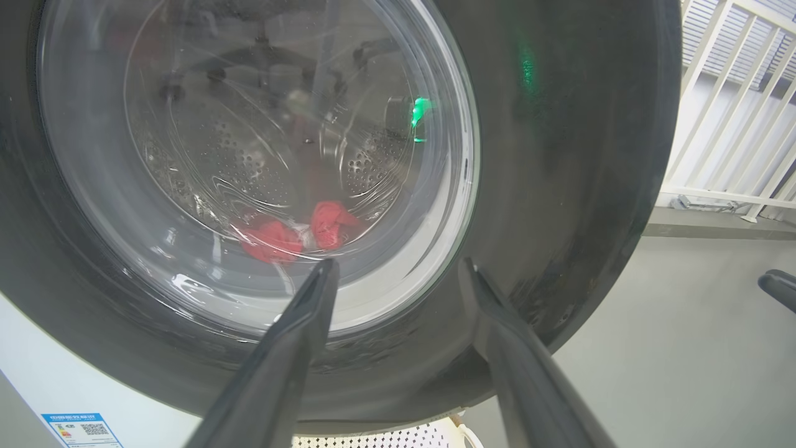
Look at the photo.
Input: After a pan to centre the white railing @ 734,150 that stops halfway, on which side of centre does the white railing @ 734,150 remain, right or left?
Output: right
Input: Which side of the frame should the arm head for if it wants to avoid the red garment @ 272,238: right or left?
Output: right
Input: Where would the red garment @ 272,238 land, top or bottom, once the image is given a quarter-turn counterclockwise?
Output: bottom
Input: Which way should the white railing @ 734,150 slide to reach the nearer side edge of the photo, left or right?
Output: right
